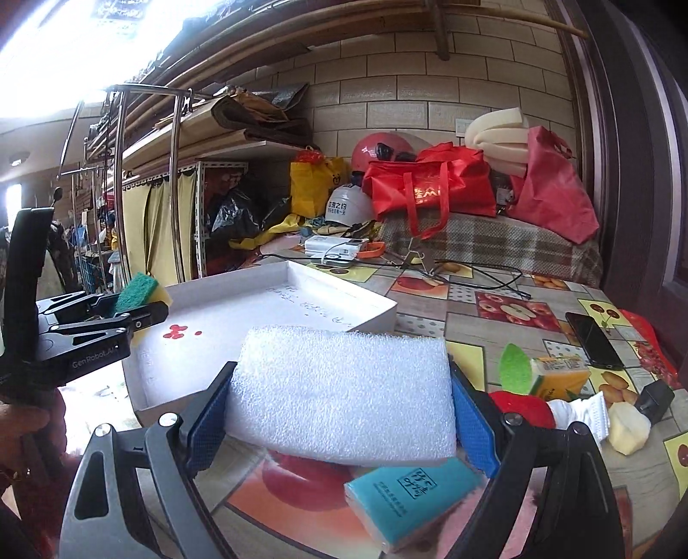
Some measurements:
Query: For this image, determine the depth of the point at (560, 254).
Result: Around 55.1 cm.
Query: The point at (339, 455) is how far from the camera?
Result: I'd say 8.0 cm.
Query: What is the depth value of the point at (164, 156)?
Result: Looks like 89.4 cm.
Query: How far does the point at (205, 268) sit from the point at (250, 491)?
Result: I get 111.8 cm.
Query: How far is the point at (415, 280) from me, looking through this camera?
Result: Roughly 52.8 cm.
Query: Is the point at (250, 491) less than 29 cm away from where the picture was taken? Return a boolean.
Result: true
